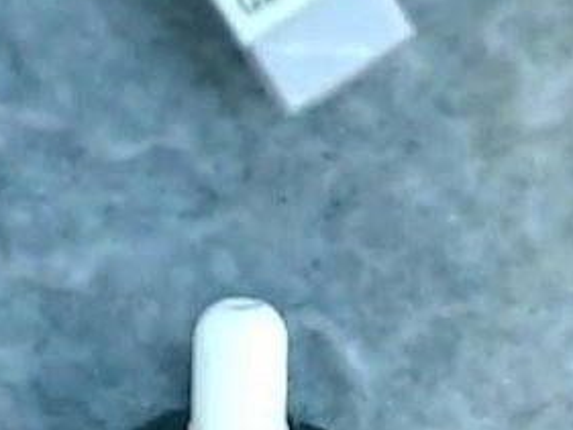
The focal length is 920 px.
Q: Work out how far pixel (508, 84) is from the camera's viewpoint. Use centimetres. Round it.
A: Roughly 11 cm
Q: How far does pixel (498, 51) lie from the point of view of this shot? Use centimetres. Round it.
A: Roughly 11 cm
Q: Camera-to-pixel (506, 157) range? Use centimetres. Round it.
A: Roughly 11 cm
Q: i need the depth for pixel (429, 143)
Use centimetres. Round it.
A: Roughly 11 cm
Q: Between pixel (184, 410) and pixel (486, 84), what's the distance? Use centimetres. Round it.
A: Roughly 5 cm
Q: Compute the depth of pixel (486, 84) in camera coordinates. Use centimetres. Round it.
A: Roughly 11 cm
